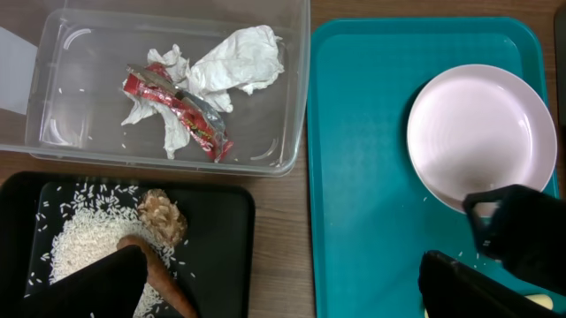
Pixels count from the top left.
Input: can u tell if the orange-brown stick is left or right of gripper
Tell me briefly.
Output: Going by the photo, left.
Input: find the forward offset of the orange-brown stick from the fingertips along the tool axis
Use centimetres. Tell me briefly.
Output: 15.2 cm ahead.
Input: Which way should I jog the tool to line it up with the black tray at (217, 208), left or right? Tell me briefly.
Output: Left, as far as I can tell.
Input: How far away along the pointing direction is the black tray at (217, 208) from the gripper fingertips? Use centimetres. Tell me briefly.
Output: Around 21.3 cm forward.
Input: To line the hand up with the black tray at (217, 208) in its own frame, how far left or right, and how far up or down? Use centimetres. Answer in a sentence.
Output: Shift 8.0 cm left and 13.1 cm down.
